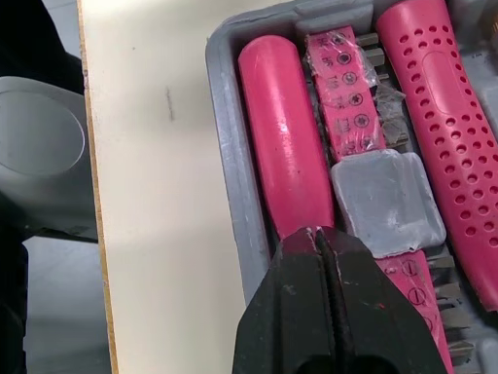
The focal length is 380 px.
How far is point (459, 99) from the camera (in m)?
0.109
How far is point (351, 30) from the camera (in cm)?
12.0
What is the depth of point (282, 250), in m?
0.090
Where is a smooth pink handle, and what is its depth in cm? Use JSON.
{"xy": [480, 206], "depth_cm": 10.2}
